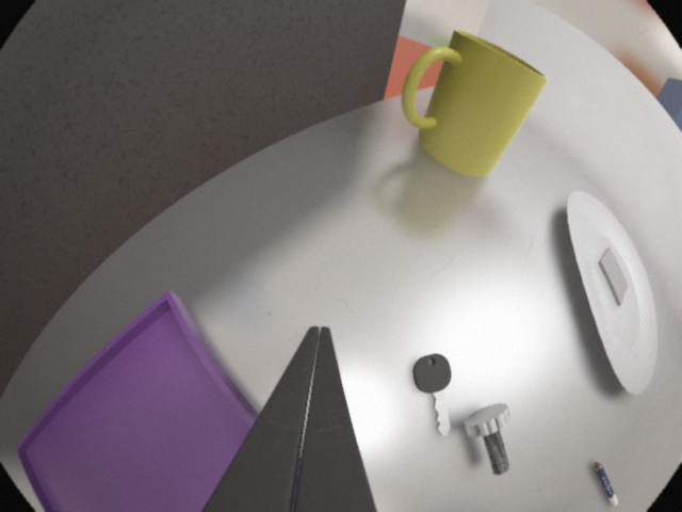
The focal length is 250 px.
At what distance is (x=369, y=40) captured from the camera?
0.323 metres

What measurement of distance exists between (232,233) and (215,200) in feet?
0.108

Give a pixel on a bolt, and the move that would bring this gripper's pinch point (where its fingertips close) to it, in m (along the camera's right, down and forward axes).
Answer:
[493,442], offset (0.086, 0.056, -0.036)

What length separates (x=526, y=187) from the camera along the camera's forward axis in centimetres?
19.9

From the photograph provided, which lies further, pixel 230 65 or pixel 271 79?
pixel 271 79

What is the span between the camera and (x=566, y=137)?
10.46 inches

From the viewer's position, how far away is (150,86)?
0.541 ft

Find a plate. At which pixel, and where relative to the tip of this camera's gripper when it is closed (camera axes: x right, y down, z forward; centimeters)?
[598, 239], offset (31.6, -5.5, 6.2)

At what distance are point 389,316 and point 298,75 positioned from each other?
0.364 meters

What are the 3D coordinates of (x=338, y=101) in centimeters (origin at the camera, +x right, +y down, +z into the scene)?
(-0.5, -29.2, 40.7)

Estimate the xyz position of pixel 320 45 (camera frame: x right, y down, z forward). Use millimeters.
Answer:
(-31, -318, 278)

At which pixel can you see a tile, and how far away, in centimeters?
(613, 275), 15.0 centimeters

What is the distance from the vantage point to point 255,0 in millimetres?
163

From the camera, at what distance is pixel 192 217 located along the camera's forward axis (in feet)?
0.467

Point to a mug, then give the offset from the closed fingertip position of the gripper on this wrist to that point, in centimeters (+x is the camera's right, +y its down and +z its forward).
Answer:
(472, 102), offset (10.4, -14.5, 1.9)

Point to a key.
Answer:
(435, 385)

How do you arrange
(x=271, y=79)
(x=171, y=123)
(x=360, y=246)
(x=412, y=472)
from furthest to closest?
(x=271, y=79), (x=171, y=123), (x=360, y=246), (x=412, y=472)

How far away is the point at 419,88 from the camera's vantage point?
1.801 meters

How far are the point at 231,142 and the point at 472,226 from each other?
33.1cm

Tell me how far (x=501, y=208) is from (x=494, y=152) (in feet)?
0.157

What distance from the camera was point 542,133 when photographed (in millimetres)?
300

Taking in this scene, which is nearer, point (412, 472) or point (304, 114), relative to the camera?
point (412, 472)
